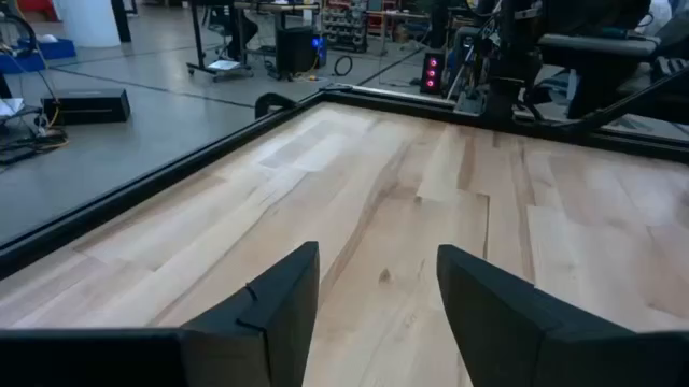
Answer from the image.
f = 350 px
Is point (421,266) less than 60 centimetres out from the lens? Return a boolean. True
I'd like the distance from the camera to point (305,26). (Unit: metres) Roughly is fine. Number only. 3.35
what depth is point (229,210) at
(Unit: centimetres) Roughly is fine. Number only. 37
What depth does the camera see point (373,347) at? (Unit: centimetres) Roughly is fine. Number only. 23
